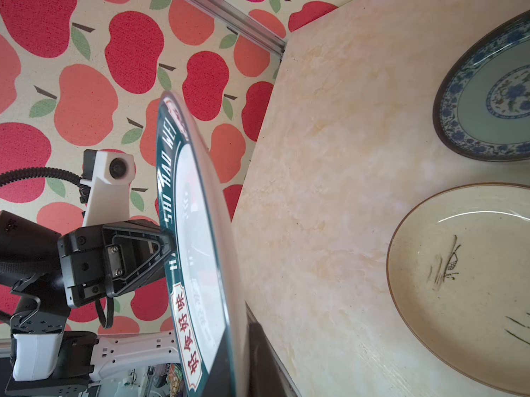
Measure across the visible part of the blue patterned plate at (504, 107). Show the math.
Real size ≈ 14.9 cm
Edges: (504, 23), (504, 160)
Apparent size = 160 − 23 = 137 px
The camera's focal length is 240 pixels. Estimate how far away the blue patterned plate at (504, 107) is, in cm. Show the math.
Depth = focal length × real size ÷ apparent size = 240 × 14.9 ÷ 137 = 26.1 cm
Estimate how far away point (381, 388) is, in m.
0.314
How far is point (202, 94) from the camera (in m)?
0.728
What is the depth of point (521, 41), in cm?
25.5
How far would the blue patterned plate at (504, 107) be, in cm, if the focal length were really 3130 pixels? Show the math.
Depth = focal length × real size ÷ apparent size = 3130 × 14.9 ÷ 137 = 340.4 cm
